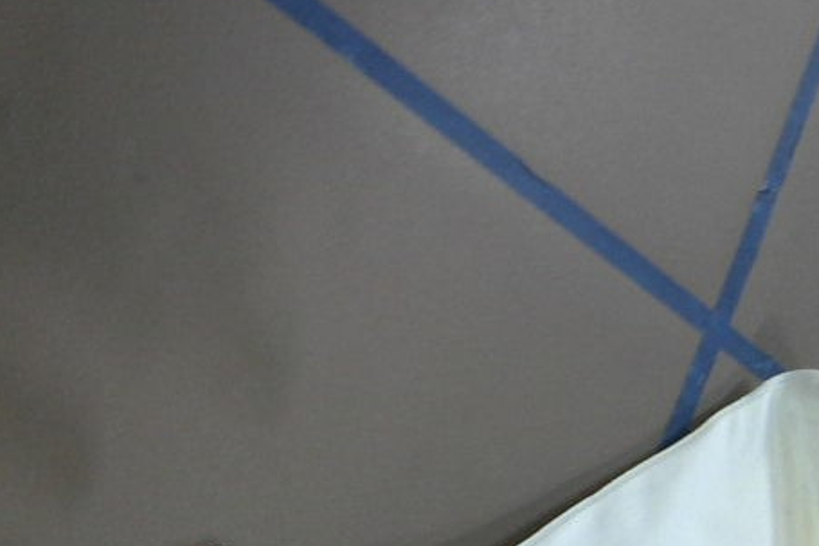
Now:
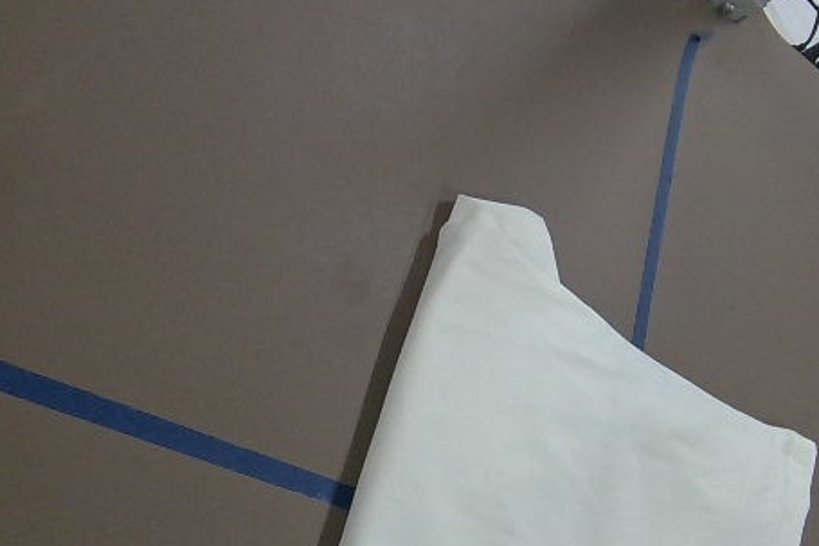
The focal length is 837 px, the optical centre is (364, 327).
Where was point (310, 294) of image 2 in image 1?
out of view
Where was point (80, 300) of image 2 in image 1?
out of view
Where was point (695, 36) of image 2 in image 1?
out of view
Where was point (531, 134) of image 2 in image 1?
out of view
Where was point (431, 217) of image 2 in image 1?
out of view
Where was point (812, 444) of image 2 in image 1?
out of view
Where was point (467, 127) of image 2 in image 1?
out of view
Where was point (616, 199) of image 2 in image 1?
out of view
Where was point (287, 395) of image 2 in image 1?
out of view
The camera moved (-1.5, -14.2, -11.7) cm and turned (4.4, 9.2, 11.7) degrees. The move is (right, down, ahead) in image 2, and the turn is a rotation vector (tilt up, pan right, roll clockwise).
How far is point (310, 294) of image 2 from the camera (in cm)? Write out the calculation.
Match in image 1: out of view, so can't triangulate
Depth by eye: about 36.1 cm
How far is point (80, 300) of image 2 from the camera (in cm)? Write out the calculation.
Match in image 1: out of view, so can't triangulate
Depth by eye: about 31.0 cm
